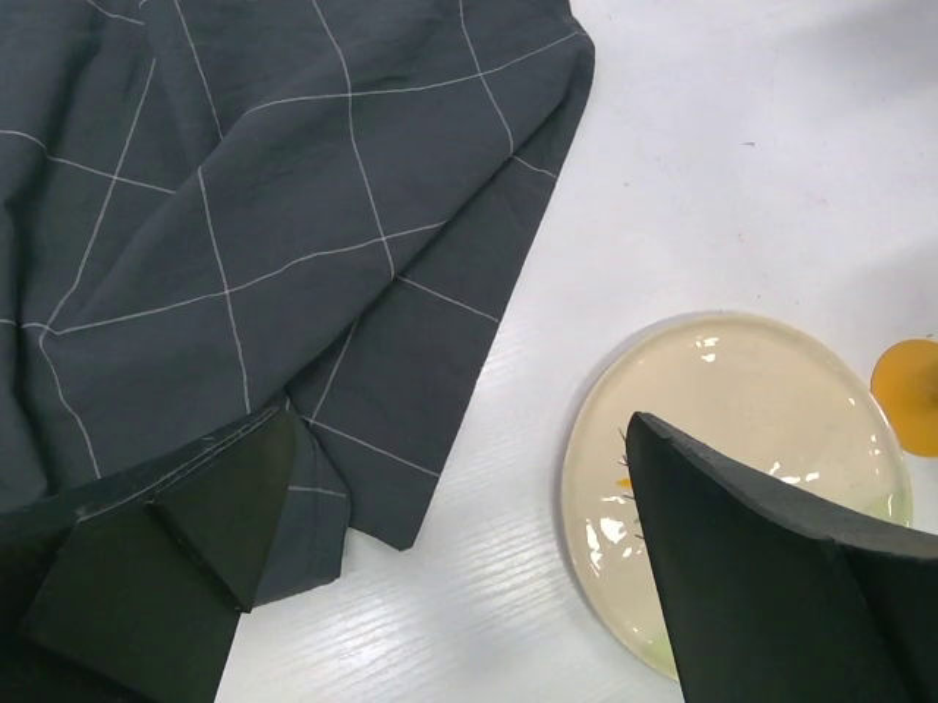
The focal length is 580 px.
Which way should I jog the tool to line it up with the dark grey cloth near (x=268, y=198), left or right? Left.
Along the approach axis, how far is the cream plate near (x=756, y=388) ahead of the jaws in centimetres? ~12.1 centimetres.
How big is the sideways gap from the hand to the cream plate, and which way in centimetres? Right: 17.1 centimetres.
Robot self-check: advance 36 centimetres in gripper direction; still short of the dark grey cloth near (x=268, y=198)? No.
